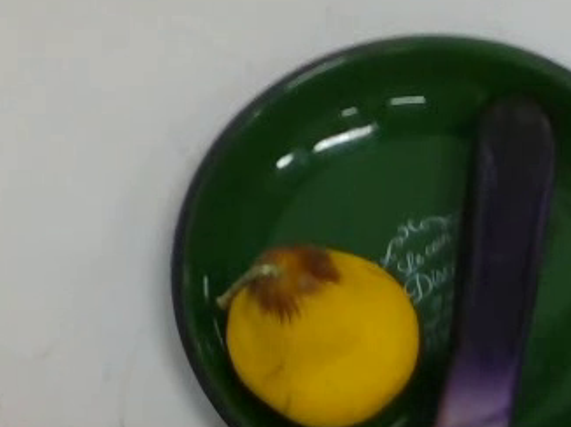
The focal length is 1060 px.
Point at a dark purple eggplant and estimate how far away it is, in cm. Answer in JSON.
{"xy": [505, 216], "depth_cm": 45.1}
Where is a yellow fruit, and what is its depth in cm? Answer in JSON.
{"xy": [323, 324], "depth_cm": 39.3}
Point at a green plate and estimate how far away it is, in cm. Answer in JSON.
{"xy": [345, 158], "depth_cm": 49.7}
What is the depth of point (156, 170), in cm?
49.5
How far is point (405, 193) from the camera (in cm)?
49.2
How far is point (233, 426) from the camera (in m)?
0.425
